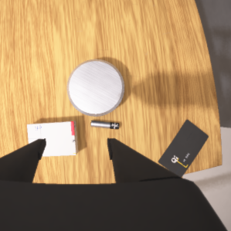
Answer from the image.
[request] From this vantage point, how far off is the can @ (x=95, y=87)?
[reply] 30.9cm
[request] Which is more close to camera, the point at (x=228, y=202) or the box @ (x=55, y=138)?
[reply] the box @ (x=55, y=138)
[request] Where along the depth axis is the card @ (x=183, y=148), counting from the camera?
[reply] 35.3cm
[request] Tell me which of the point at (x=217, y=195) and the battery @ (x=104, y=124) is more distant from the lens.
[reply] the point at (x=217, y=195)
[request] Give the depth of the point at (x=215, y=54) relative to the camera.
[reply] 83.3cm
